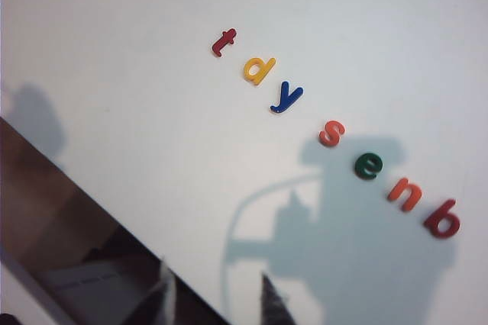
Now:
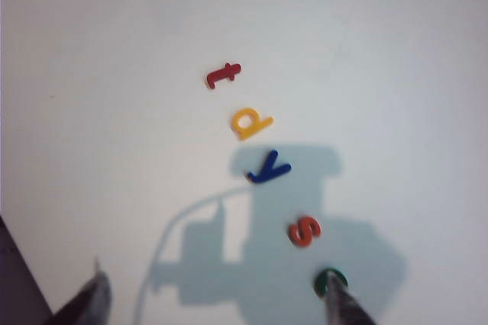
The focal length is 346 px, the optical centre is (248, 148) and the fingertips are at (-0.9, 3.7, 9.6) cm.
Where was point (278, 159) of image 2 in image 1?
[290, 87]
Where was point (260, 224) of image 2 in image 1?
[294, 142]
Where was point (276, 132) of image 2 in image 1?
[281, 68]
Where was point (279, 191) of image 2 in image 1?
[300, 112]
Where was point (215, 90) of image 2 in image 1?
[222, 56]
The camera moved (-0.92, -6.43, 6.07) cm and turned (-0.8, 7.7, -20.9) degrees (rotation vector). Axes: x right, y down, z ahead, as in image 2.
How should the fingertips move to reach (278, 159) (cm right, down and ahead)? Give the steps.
In image 1: (290, 87)
Lens distortion: small
Corrected for the turn = (290, 87) rotated by (0.8, -7.7, 20.9) degrees = (264, 93)
Disparity in y = 93 - 159 = -66 px
Pixels from centre = 93 - 148 = -55 px
Depth = (focal length * move down - pixels from centre * move ahead) / disparity = (346 * (-6.43) - (-55) * 6.07) / (-66) = (-2224.78 - (-333.85)) / (-66) = -1890.93 / (-66) = 28.7 cm
Right of the camera = (x - centre x) * depth / focal length = (278 - 248) * 28.7 / 346 = 2.5 cm
Down from the camera = (y - centre y) * depth / focal length = (159 - 148) * 28.7 / 346 = 0.9 cm
Offset = (right, down, depth) - fingertips = (2.5, 0.9, 28.7) - (-0.9, 3.7, 9.6) = (3.4, -2.8, 19.1) cm
If I closed now, would that point be between the fingertips? no
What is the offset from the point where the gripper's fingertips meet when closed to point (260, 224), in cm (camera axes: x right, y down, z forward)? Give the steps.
In image 1: (294, 142)
Lens distortion: small
Corrected for the turn = (294, 142) rotated by (0.8, -7.7, 20.9) degrees = (248, 146)
Disparity in y = 146 - 224 = -78 px
Pixels from centre = 146 - 148 = -2 px
Depth = (focal length * move down - pixels from centre * move ahead) / disparity = (346 * (-6.43) - (-2) * 6.07) / (-78) = (-2224.78 - (-12.14)) / (-78) = -2212.64 / (-78) = 28.4 cm
Right of the camera = (x - centre x) * depth / focal length = (260 - 248) * 28.4 / 346 = 1.0 cm
Down from the camera = (y - centre y) * depth / focal length = (224 - 148) * 28.4 / 346 = 6.2 cm
Offset = (right, down, depth) - fingertips = (1.0, 6.2, 28.4) - (-0.9, 3.7, 9.6) = (1.9, 2.5, 18.8) cm
If I closed now, would that point be between the fingertips? no
